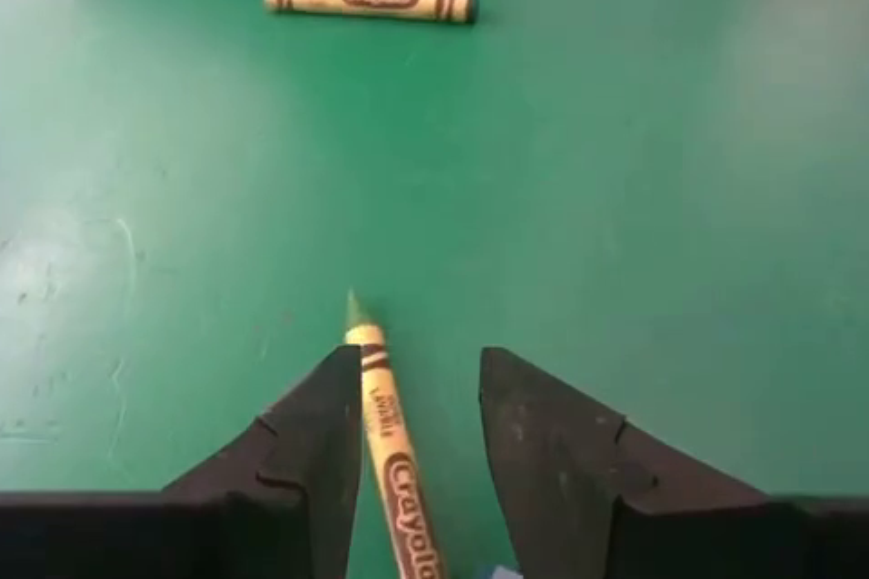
Alignment to the crayon at (439,8), two components please: lateral and vertical.
1. right: 0.5 inches, up: 2.8 inches
2. right: 0.5 inches, down: 2.8 inches
=> 1.
How far ahead of the fingertips is the crayon at (439,8), measured along the gripper's pointing direction?
1. 1.0 inches
2. 10.1 inches
3. 2.1 inches
4. 4.6 inches
=> 4.
